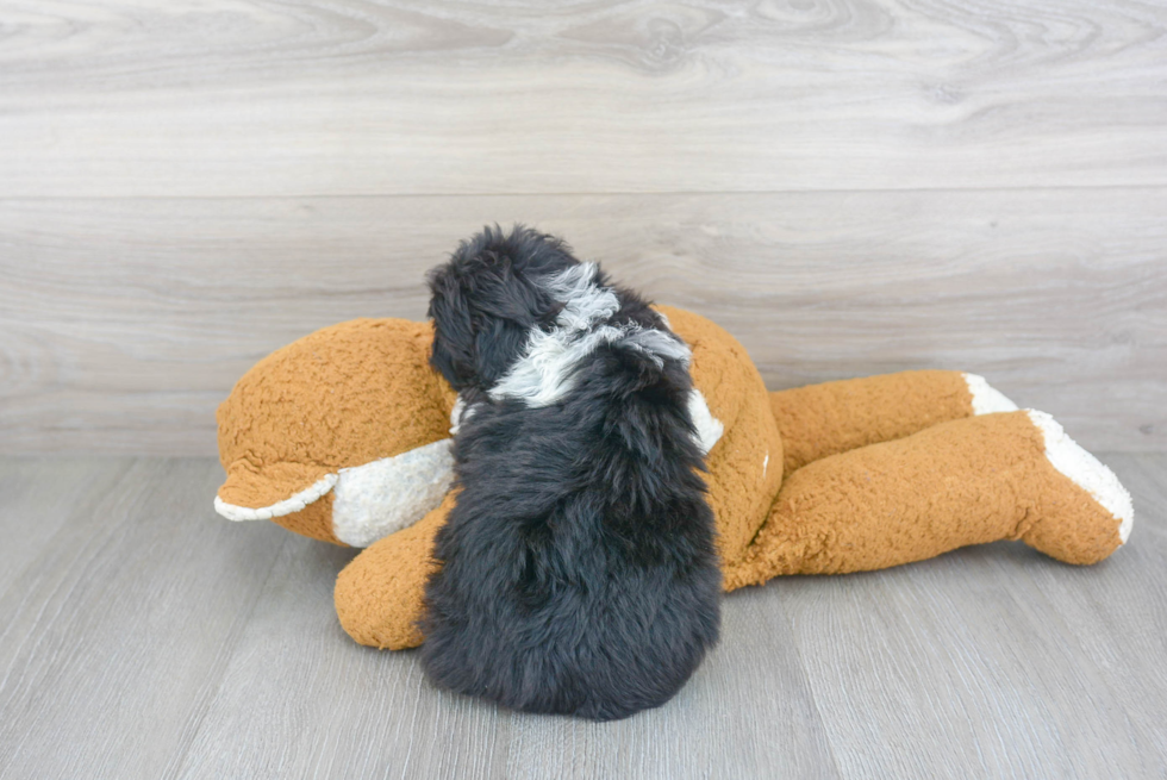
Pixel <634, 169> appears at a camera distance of 0.83 m.
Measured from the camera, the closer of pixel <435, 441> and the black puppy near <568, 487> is the black puppy near <568, 487>.
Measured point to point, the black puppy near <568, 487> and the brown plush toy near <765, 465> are 0.18 m apart.
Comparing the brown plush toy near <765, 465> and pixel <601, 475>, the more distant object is the brown plush toy near <765, 465>.
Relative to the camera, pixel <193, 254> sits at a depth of 0.86 m.
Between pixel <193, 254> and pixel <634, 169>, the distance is 0.34 m.
